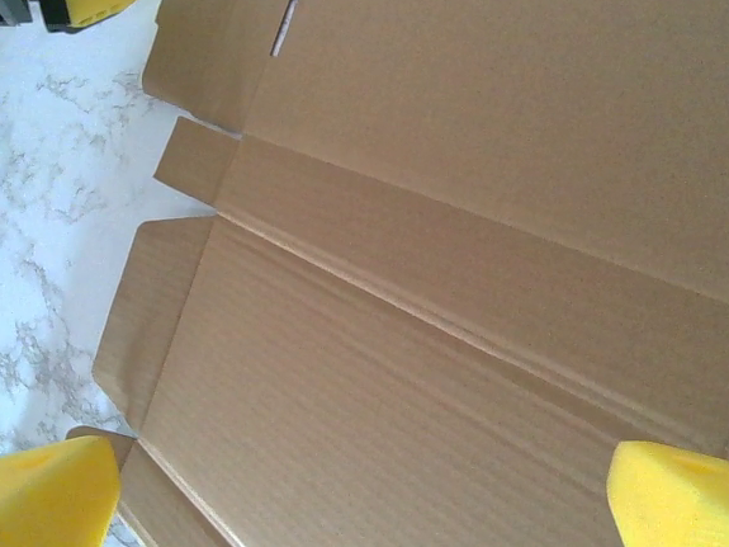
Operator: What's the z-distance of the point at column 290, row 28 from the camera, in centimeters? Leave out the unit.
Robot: 29.6
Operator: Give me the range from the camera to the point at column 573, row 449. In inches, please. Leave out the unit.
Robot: 7.4
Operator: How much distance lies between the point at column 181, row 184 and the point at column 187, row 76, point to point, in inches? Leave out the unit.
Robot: 3.1
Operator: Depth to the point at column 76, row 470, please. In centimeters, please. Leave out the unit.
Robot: 8.2
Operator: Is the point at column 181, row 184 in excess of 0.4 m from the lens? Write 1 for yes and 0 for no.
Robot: 0
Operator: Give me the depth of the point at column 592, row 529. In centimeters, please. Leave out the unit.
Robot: 18.1
